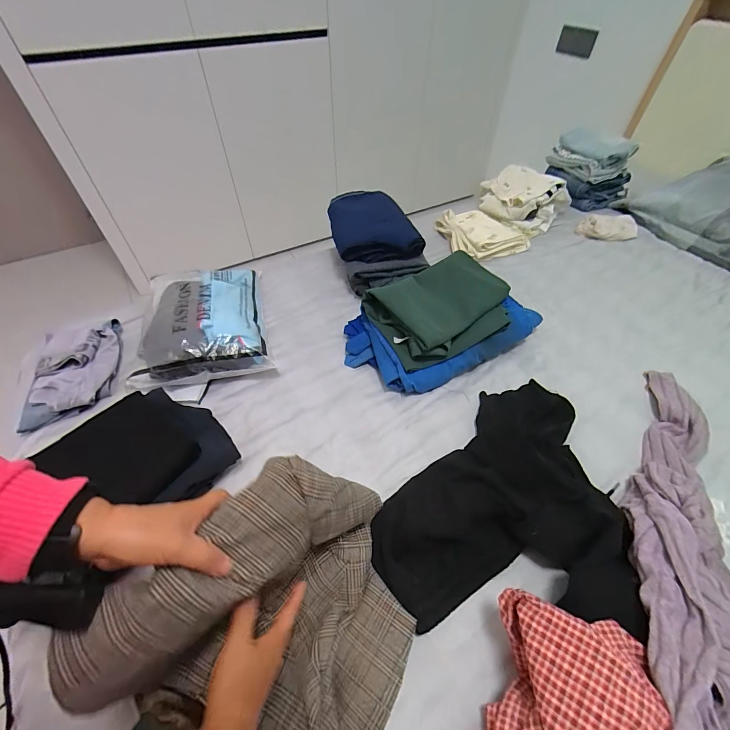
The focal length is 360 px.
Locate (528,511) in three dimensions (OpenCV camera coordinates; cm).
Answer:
(21.3, 19.1, 46.5)

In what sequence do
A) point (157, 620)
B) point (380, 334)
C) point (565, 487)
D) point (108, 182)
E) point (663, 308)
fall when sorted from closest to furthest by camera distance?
1. point (157, 620)
2. point (565, 487)
3. point (380, 334)
4. point (663, 308)
5. point (108, 182)

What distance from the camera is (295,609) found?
1.285 feet

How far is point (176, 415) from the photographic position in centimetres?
59.3

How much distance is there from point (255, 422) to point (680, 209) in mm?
1292

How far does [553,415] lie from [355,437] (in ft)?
1.117

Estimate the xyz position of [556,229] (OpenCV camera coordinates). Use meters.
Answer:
(0.583, -0.413, 1.088)

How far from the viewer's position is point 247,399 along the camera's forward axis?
0.661 metres

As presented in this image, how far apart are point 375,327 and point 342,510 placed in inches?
15.15

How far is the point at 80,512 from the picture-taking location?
0.950 feet

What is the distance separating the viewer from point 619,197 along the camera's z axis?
1201 mm

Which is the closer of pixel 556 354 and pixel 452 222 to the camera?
pixel 556 354

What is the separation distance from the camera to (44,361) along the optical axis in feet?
2.205

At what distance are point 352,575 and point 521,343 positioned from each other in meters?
0.572

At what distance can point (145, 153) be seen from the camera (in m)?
1.283

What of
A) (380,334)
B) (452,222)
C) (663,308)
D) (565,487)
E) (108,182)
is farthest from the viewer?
(108,182)

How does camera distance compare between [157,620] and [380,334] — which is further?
[380,334]

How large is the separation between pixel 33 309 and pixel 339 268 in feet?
6.483

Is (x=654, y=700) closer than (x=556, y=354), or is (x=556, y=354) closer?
(x=654, y=700)

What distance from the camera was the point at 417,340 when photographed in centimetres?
65.5

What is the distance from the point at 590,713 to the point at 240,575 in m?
0.333

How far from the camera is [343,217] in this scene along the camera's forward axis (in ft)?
3.161

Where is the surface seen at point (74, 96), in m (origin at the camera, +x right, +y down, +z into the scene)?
(-0.902, -0.834, 1.107)
